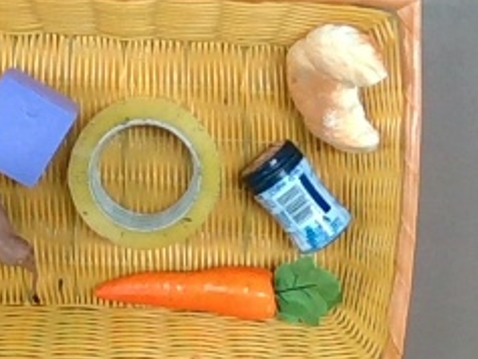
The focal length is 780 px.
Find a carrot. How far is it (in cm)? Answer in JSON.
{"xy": [232, 291], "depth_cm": 60.6}
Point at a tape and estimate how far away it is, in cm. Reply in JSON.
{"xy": [138, 230], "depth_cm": 61.2}
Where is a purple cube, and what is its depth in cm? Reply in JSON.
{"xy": [17, 132], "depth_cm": 55.1}
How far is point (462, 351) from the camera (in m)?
0.645
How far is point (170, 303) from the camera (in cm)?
62.3
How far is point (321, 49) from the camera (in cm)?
53.1
